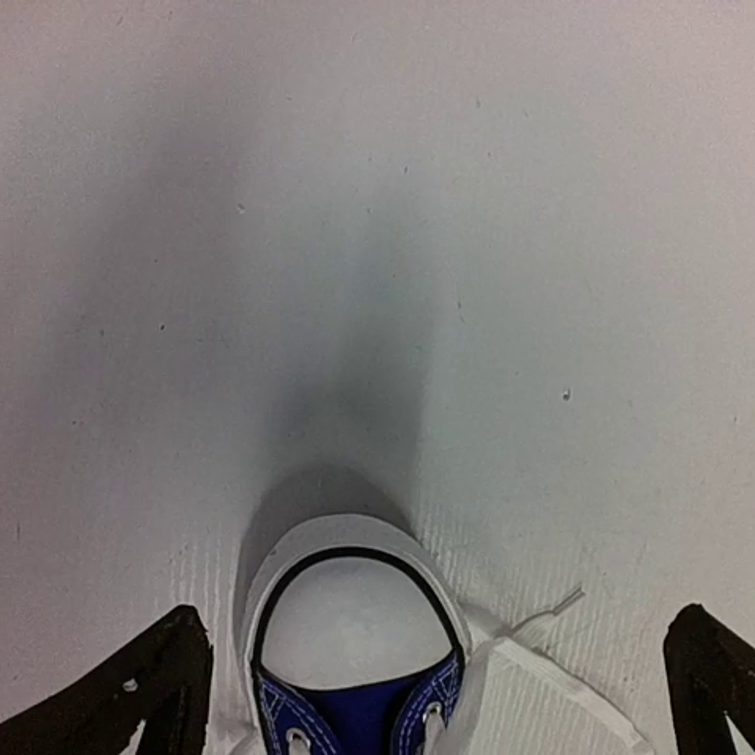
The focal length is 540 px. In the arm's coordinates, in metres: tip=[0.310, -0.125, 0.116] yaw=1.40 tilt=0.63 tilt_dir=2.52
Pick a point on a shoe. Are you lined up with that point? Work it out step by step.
Shoe: pixel (356, 636)
Where the gripper would land if lowered straight down: (369, 548)
Offset right in the image ≈ -0.006 m
Offset up in the image ≈ -0.029 m
Image right, in the arm's axes = (cos(yaw), sin(yaw)) = (cos(1.40), sin(1.40)) = (0.170, 0.985)
Image up, in the arm's axes = (-sin(yaw), cos(yaw)) = (-0.985, 0.170)
Move = offset right * image right + offset up * image up = -0.006 * (0.170, 0.985) + (-0.029) * (-0.985, 0.170) = (0.028, -0.011) m
Target = tip + move = (0.310, -0.125) + (0.028, -0.011) = (0.338, -0.136) m
Distance to move = sqrt(0.028^2 + (-0.011)^2) = 0.030 m
Lined up (within 0.02 m)? 0.030 >= 0.02, so no
